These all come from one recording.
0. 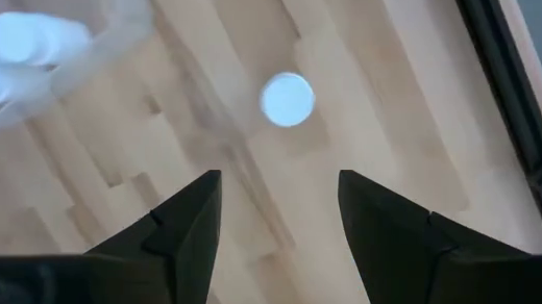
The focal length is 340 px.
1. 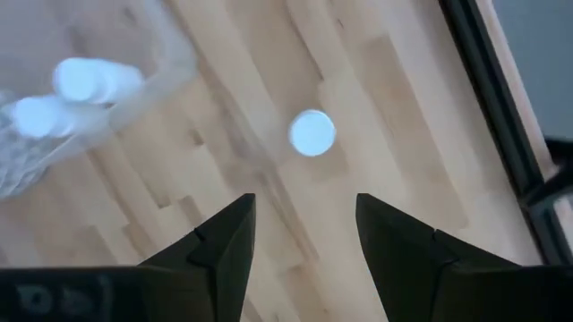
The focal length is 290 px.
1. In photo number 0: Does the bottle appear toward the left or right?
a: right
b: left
b
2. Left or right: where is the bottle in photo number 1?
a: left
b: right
a
